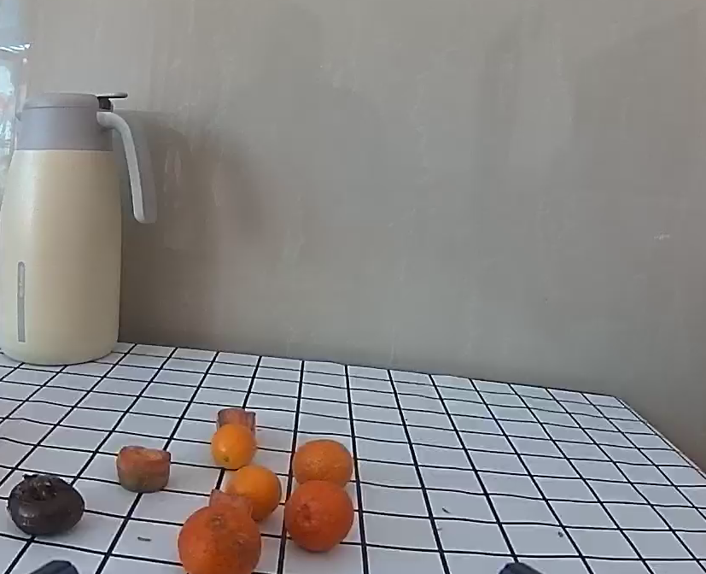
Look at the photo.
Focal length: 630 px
The Euclidean distance from the dark round fruit near (43, 506) to the cream jug near (61, 230) measures 34.0 cm.
Looking at the dark round fruit near (43, 506) and the cream jug near (61, 230), the camera sits closer to the dark round fruit.
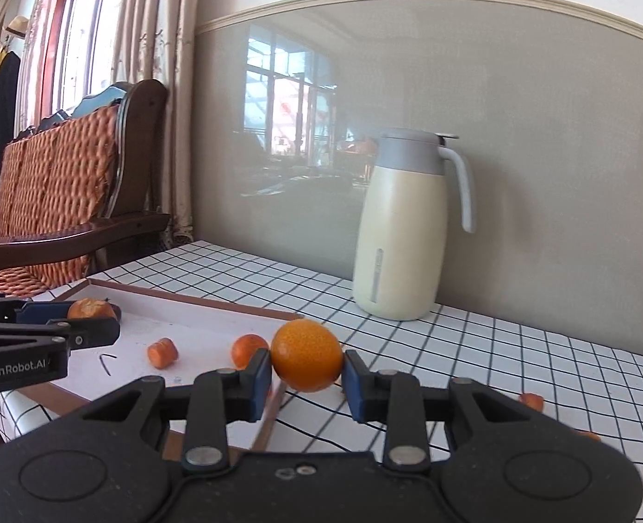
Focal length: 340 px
The Euclidean distance from the whole orange near (305, 361) to the spot at (159, 212) measures 80.4 cm.
Looking at the whole orange near (305, 361) and the spot at (110, 74), the camera sits closer to the whole orange near (305, 361).
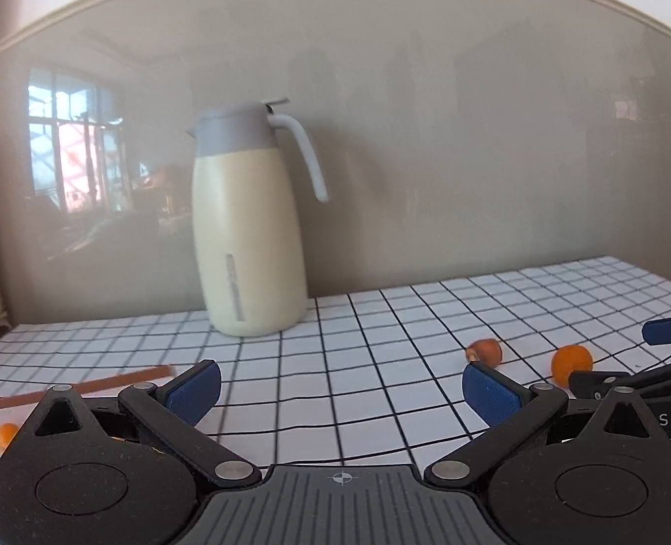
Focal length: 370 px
The Euclidean distance from the spot at (296, 436) to the spot at (287, 3) measures 57.5 cm.
